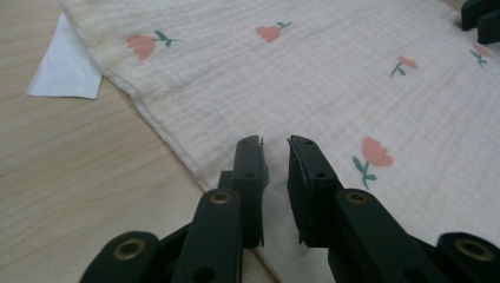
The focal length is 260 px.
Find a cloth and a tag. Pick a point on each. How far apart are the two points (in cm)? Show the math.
Cloth: pixel (330, 77), depth: about 15.7 cm
Tag: pixel (64, 73), depth: about 12.7 cm
Gap in the image plane: about 14.3 cm
Depth gap = 15.7 - 12.7 = 3.0 cm
Straight-line distance = sqrt(gap in the image plane^2 + depth gap^2) = sqrt(14.3^2 + 3.0^2) = 14.6 cm
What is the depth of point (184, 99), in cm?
11.4
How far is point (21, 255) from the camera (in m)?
0.086
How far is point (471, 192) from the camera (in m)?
0.118
